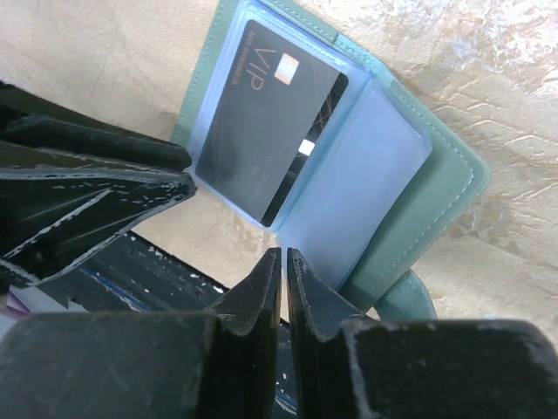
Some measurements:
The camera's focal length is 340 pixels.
the black card length: 0.085 meters
the black card depth: 0.153 meters
